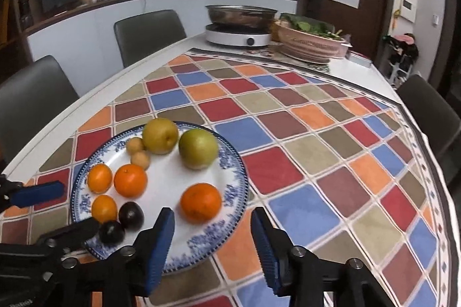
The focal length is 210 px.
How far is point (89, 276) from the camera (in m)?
0.062
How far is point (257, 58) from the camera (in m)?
0.566
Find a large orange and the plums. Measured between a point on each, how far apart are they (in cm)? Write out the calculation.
Large orange: pixel (200, 202), depth ≈ 18.7 cm
Plums: pixel (123, 221), depth ≈ 18.3 cm
Offset across the image ≈ 8.0 cm
Depth offset = 18.7 − 18.3 = 0.4 cm
Straight-line distance = √(offset across the image² + depth offset²) = √(8.0² + 0.4²) = 8.0 cm
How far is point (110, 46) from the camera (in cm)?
92.4
